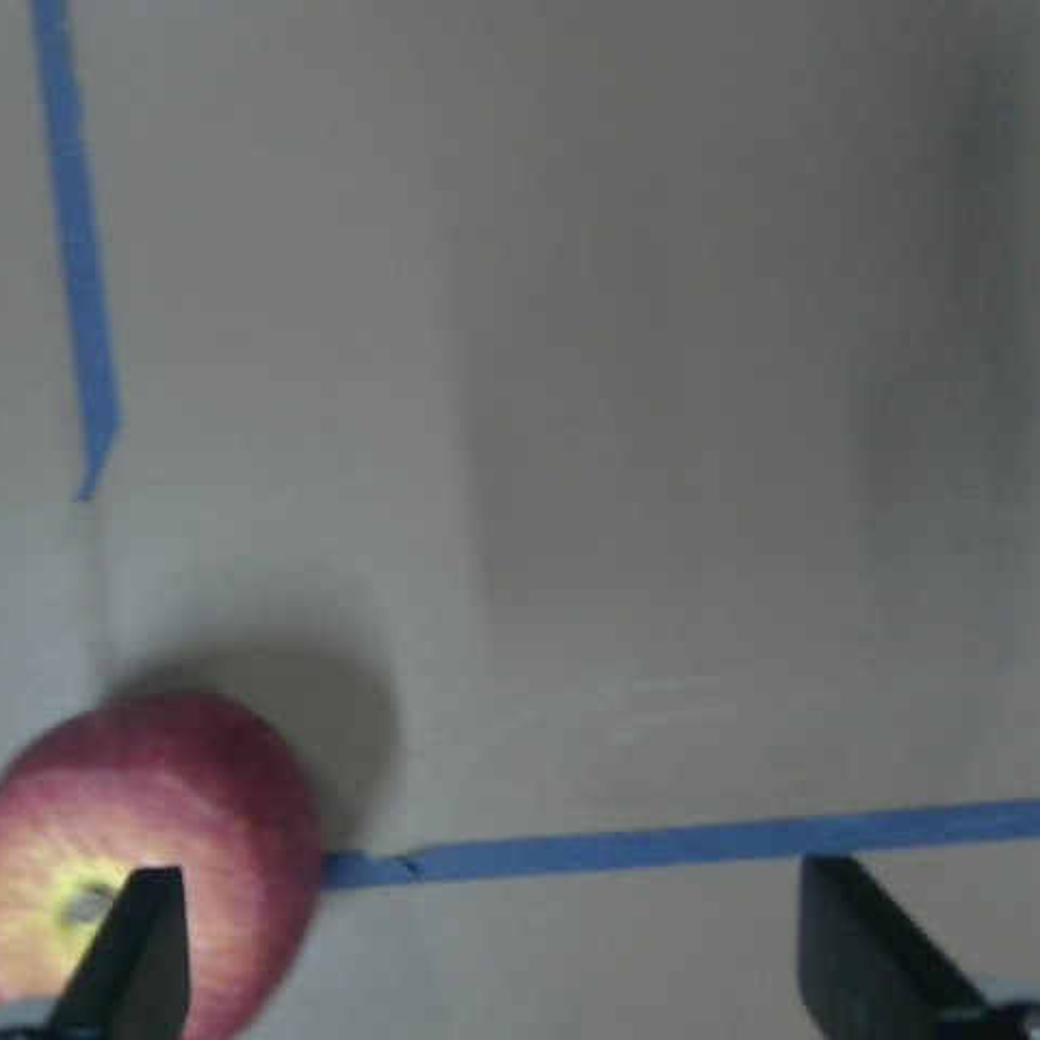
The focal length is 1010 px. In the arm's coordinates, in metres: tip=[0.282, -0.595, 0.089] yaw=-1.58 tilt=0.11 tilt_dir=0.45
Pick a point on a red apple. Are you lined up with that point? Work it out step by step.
Red apple: at (170, 778)
Spot straight below the gripper: (480, 747)
Offset right in the picture: about -0.061 m
Offset up in the picture: about 0.007 m (measured parallel to the ground, though from here the point appears below the landing spot)
Picture right, in the arm's axes = (cos(yaw), sin(yaw)) = (cos(-1.58), sin(-1.58)) = (-0.009, -1.000)
Picture up, in the arm's axes = (-sin(yaw), cos(yaw)) = (1.000, -0.009)
Move = offset right * picture right + offset up * picture up = -0.061 * (-0.009, -1.000) + 0.007 * (1.000, -0.009) = (0.008, 0.061) m
Goal = tip + move = (0.282, -0.595) + (0.008, 0.061) = (0.290, -0.534) m
Length of the move = sqrt(0.008^2 + 0.061^2) = 0.062 m
Lined up (within 0.02 m)? 0.062 >= 0.02, so no
